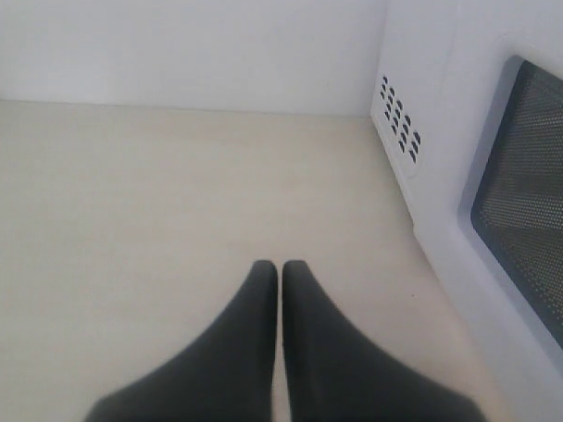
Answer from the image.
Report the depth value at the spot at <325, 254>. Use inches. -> Approximately 16.5 inches.
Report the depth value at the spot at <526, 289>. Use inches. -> Approximately 11.1 inches.
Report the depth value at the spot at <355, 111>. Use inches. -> Approximately 26.0 inches.
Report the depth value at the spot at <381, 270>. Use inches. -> Approximately 15.9 inches.
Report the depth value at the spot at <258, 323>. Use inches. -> Approximately 3.2 inches.
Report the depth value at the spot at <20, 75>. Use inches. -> Approximately 24.9 inches.
